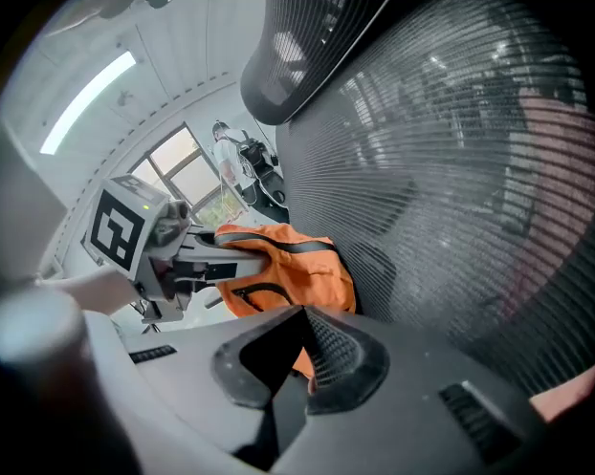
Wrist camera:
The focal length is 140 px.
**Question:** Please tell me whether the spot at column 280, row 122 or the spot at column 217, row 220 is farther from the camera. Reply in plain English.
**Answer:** I think the spot at column 217, row 220.

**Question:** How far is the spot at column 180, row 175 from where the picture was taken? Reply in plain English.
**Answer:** It's roughly 226 cm from the lens.

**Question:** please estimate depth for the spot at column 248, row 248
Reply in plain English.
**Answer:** 18 cm.

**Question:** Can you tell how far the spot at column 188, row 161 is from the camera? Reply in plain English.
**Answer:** Looks like 226 cm.

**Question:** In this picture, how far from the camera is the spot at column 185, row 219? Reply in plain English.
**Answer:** I'd estimate 16 cm.

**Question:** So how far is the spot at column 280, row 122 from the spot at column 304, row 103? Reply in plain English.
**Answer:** Just about 8 cm.

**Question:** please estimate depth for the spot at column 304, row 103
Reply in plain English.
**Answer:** 18 cm.

